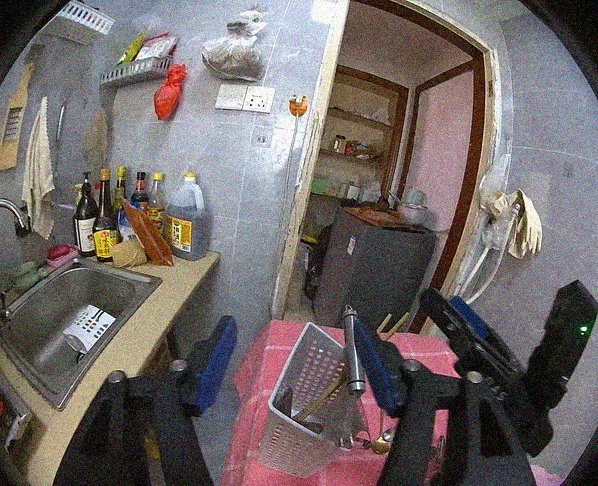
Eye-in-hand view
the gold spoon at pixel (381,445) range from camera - 23 cm
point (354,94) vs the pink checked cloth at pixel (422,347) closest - the pink checked cloth at pixel (422,347)
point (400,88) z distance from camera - 143 cm
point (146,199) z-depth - 61 cm
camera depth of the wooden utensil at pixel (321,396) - 22 cm
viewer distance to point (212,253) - 71 cm
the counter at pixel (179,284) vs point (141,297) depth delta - 9 cm
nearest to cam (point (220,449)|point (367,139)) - point (220,449)
